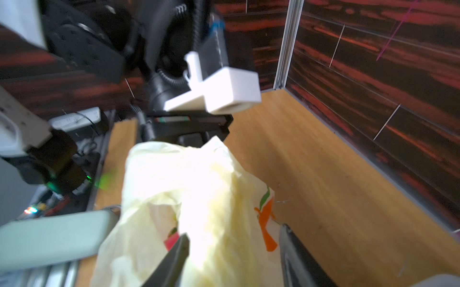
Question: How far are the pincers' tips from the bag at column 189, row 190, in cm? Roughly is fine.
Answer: 3cm

